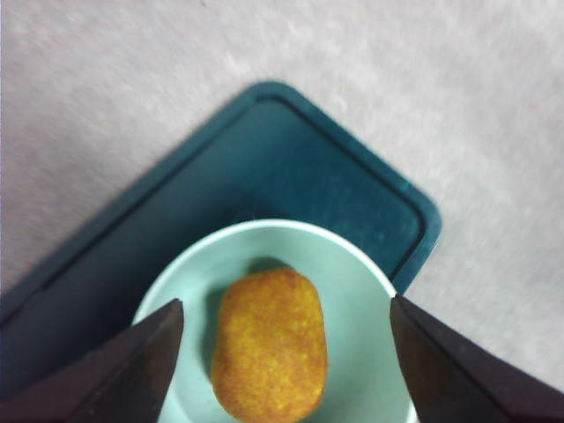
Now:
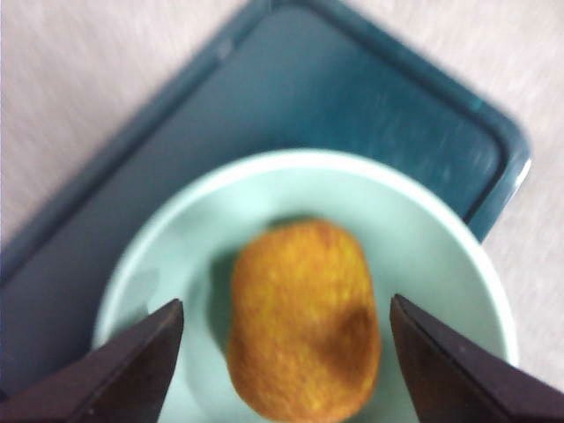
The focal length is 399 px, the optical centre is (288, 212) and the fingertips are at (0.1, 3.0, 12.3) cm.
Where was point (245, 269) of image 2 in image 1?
[231, 301]
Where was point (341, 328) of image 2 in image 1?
[300, 348]
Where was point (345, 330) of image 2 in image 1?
[303, 349]
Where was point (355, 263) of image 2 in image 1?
[312, 300]
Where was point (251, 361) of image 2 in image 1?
[233, 372]
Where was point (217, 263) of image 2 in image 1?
[206, 297]
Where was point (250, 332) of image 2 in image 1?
[234, 349]
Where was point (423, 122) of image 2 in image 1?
[365, 197]
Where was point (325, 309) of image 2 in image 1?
[290, 334]
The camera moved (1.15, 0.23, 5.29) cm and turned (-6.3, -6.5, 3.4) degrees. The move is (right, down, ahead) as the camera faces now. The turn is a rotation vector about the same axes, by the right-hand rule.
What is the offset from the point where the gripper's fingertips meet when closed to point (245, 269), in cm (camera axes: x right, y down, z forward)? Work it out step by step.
Match in image 1: (231, 301)
Lens distortion: small
With the camera's turn undone = (231, 301) rotated by (6.3, 6.5, -3.4) degrees = (281, 257)
Shift in x = 281 - 245 = 36 px
Pixels from centre = 281 - 288 = -7 px
Depth = (focal length * move right - pixels from centre * move ahead) / shift = (399 * 1.15 - (-7) * 5.29) / 36 = (458.85 - (-37.03)) / 36 = 495.88 / 36 = 13.8 cm
Right of the camera = (x - centre x) * depth / focal length = (245 - 288) * 13.8 / 399 = -1.5 cm
Down from the camera = (y - centre y) * depth / focal length = (269 - 212) * 13.8 / 399 = 2.0 cm
Offset = (right, down, depth) - fingertips = (-1.5, 2.0, 13.8) - (0.1, 3.0, 12.3) = (-1.6, -1.0, 1.5) cm
Is that point where the fingertips would close? no
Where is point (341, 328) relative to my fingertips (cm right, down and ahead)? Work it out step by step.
Match in image 1: (300, 348)
Lens distortion: small
With the camera's turn undone = (300, 348) rotated by (6.3, 6.5, -3.4) degrees = (351, 300)
Shift in y = 300 - 328 = -28 px
Pixels from centre = 300 - 212 = 88 px
Depth = (focal length * move down - pixels from centre * move ahead) / shift = (399 * 0.23 - 88 * 5.29) / (-28) = (91.77 - 465.52) / (-28) = -373.75 / (-28) = 13.3 cm
Right of the camera = (x - centre x) * depth / focal length = (341 - 288) * 13.3 / 399 = 1.8 cm
Down from the camera = (y - centre y) * depth / focal length = (328 - 212) * 13.3 / 399 = 3.9 cm
Offset = (right, down, depth) - fingertips = (1.8, 3.9, 13.3) - (0.1, 3.0, 12.3) = (1.7, 0.9, 1.0) cm
Is that point where the fingertips would close? maybe
